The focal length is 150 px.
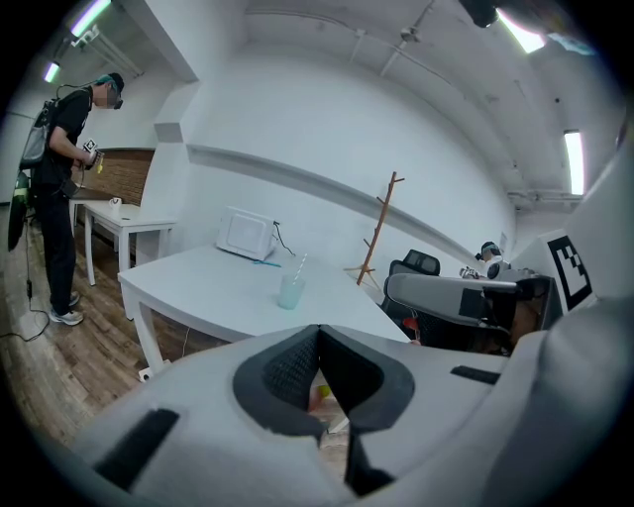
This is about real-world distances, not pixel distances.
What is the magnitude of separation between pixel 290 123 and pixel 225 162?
0.734 metres

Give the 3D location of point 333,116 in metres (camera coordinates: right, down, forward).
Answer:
(0.152, -1.272, 1.109)

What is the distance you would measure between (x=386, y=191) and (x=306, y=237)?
2.916 ft

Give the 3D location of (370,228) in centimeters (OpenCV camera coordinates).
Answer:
(55.7, -24.6, 148.3)

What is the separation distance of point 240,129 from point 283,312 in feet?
5.033

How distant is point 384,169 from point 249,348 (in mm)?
1613

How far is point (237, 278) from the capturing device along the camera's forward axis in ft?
1.801

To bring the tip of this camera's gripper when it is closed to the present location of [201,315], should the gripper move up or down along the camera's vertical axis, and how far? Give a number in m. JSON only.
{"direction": "down", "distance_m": 0.102}

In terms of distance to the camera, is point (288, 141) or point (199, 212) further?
point (199, 212)

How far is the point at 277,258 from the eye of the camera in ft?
3.353

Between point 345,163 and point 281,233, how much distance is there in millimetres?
862

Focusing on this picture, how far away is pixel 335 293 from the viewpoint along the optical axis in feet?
2.416

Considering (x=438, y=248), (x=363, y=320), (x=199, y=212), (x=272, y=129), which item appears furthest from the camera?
(x=438, y=248)

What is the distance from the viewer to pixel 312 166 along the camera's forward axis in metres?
1.178

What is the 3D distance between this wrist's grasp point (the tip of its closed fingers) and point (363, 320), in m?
0.512

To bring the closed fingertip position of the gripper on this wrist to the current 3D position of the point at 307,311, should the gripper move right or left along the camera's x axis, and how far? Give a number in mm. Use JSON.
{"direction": "left", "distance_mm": 41}

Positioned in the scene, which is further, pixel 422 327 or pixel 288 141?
pixel 288 141

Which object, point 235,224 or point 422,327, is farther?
point 235,224

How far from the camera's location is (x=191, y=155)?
109.2 cm

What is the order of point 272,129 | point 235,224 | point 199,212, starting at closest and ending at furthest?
point 235,224
point 272,129
point 199,212

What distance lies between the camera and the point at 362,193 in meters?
1.309

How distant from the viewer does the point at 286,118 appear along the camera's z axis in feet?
3.488

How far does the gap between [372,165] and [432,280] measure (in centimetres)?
148.4

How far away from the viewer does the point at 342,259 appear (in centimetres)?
149.6

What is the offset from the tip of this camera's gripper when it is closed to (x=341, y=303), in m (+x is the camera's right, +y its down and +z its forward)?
(0.100, 0.177, 0.531)

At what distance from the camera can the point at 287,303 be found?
459 millimetres

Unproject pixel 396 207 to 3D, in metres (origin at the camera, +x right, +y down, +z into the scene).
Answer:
(0.779, -0.436, 1.329)
